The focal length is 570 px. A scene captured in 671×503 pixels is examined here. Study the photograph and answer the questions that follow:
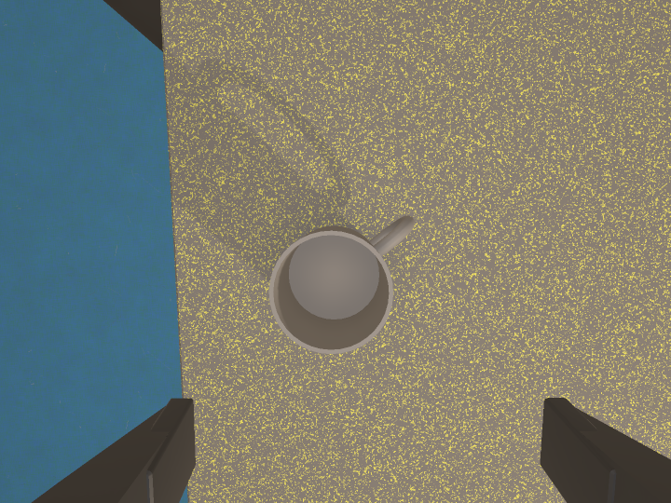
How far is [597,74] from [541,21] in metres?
0.065

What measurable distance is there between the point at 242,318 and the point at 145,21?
1.669 ft

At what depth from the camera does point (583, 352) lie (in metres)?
0.502

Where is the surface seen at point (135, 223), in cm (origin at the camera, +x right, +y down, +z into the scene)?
(-43.8, -6.2, 125.1)

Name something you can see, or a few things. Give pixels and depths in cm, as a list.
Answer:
- mug [335, 287]: 49.7 cm

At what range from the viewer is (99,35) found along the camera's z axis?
1223mm

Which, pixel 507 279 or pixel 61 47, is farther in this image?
pixel 61 47

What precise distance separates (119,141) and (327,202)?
2.941 ft

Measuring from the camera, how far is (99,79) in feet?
4.034

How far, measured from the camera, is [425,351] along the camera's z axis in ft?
1.653

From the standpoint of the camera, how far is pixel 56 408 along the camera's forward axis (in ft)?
4.216

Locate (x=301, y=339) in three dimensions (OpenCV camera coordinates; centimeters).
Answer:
(-2.4, 6.1, 39.6)

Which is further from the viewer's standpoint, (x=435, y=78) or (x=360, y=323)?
(x=435, y=78)

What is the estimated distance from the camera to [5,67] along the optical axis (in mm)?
1231

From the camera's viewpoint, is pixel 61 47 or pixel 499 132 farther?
pixel 61 47

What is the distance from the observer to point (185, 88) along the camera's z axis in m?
0.490

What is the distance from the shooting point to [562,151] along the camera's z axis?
0.489 metres

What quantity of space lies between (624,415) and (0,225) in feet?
4.140
